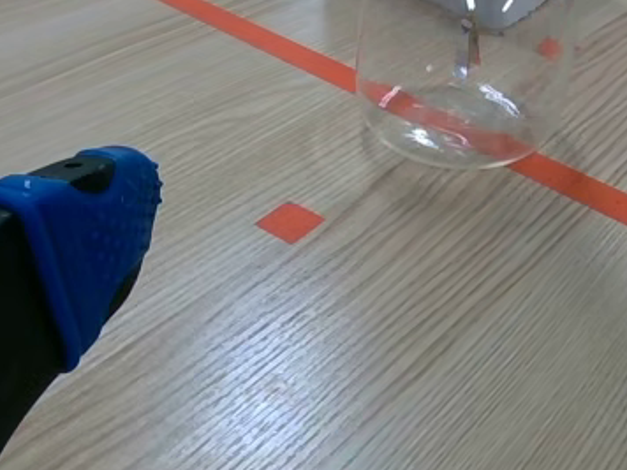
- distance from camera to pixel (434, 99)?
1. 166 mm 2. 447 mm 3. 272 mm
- 3
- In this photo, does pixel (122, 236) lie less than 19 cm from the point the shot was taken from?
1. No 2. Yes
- 2
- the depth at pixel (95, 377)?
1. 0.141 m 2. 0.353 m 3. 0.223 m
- 3
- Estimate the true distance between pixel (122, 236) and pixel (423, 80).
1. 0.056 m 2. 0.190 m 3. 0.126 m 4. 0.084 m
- 2
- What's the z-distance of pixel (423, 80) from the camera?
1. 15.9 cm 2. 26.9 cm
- 2
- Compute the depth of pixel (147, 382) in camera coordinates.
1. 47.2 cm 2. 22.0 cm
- 2
